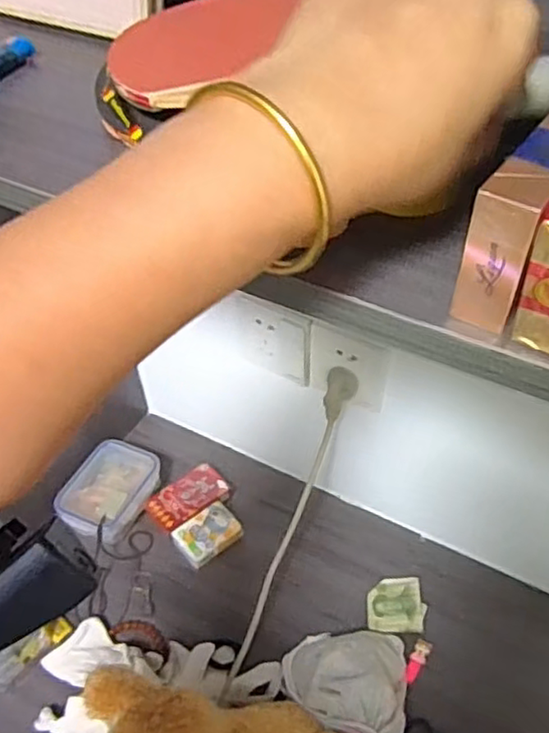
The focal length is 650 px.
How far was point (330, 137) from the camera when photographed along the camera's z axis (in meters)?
0.201

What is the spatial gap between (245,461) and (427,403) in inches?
10.97

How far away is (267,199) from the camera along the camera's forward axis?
0.199m

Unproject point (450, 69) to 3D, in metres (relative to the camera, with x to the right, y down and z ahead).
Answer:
(0.054, -0.090, 0.205)

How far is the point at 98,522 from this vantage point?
81.6 cm

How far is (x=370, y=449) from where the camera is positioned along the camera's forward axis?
2.806 ft

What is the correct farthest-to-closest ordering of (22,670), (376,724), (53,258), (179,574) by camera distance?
(179,574)
(22,670)
(376,724)
(53,258)

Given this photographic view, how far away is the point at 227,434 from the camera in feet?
3.131

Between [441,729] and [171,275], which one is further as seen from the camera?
[441,729]

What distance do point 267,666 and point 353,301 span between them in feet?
1.839

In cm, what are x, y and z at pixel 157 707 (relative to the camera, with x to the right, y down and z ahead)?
(-9.4, 27.5, 50.7)

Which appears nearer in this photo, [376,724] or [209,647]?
[376,724]

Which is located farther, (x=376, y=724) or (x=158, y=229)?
(x=376, y=724)

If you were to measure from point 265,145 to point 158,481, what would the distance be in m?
0.715

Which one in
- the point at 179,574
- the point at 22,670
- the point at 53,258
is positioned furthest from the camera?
the point at 179,574

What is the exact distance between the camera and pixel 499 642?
72.6 cm

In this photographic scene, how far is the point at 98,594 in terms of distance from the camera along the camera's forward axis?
2.555ft

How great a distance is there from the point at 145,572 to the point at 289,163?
0.703 meters

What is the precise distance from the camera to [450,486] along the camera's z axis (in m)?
0.813

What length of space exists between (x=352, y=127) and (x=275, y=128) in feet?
0.078

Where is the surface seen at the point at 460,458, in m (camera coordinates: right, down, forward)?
(0.237, 0.117, 0.809)

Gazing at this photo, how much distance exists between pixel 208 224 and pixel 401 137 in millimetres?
68

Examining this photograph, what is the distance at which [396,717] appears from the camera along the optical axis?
614mm
